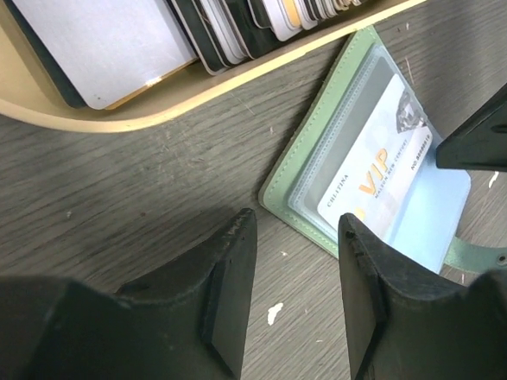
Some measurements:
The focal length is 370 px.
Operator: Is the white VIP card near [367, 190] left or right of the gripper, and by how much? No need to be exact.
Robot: 4 centimetres right
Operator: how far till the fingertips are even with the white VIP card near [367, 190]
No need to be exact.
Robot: 3 centimetres
